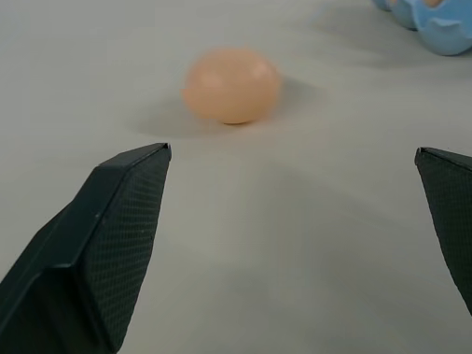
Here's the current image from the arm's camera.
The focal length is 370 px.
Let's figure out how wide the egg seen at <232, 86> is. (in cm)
5.2 centimetres
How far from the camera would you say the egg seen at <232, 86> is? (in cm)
19.1 centimetres
